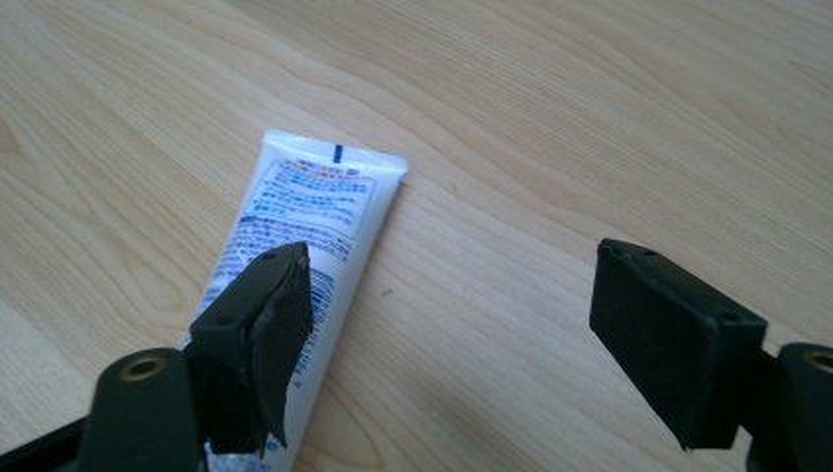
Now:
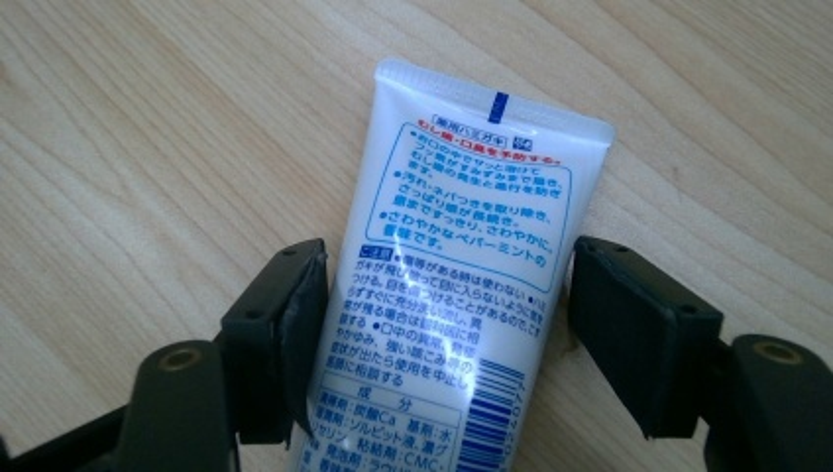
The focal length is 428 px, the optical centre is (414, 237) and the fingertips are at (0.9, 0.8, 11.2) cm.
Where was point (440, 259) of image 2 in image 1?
[285, 219]
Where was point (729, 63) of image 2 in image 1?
[484, 129]
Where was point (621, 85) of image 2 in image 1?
[420, 142]
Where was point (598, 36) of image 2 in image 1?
[406, 118]
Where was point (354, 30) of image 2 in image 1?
[255, 119]
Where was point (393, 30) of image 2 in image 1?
[279, 118]
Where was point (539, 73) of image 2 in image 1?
[369, 138]
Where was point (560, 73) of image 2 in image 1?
[382, 138]
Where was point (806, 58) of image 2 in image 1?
[528, 125]
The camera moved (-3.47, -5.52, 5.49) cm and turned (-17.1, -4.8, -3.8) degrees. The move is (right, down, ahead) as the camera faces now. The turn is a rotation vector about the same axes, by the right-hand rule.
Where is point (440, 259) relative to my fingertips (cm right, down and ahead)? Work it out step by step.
Same point in image 1: (285, 219)
Lens distortion: small
With the camera's turn undone = (285, 219) rotated by (17.1, 4.8, 3.8) degrees = (323, 79)
Shift in y = 79 - 259 = -180 px
Pixels from centre = 79 - 237 = -158 px
Depth = (focal length * move down - pixels from centre * move ahead) / shift = (428 * (-5.52) - (-158) * 5.49) / (-180) = (-2362.56 - (-867.42)) / (-180) = -1495.14 / (-180) = 8.3 cm
Right of the camera = (x - centre x) * depth / focal length = (440 - 414) * 8.3 / 428 = 0.5 cm
Down from the camera = (y - centre y) * depth / focal length = (259 - 237) * 8.3 / 428 = 0.4 cm
Offset = (right, down, depth) - fingertips = (0.5, 0.4, 8.3) - (0.9, 0.8, 11.2) = (-0.4, -0.4, -2.9) cm
Between the fingers? maybe
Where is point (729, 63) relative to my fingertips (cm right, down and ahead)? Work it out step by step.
Same point in image 1: (484, 129)
Lens distortion: small
With the camera's turn undone = (484, 129) rotated by (17.1, 4.8, 3.8) degrees = (547, -19)
Shift in x = 547 - 729 = -182 px
Pixels from centre = 547 - 414 = 133 px
Depth = (focal length * move right - pixels from centre * move ahead) / shift = (428 * (-3.47) - 133 * 5.49) / (-182) = (-1485.16 - 730.17) / (-182) = -2215.33 / (-182) = 12.2 cm
Right of the camera = (x - centre x) * depth / focal length = (729 - 414) * 12.2 / 428 = 9.0 cm
Down from the camera = (y - centre y) * depth / focal length = (63 - 237) * 12.2 / 428 = -5.0 cm
Offset = (right, down, depth) - fingertips = (9.0, -5.0, 12.2) - (0.9, 0.8, 11.2) = (8.1, -5.8, 1.0) cm
Between the fingers? no
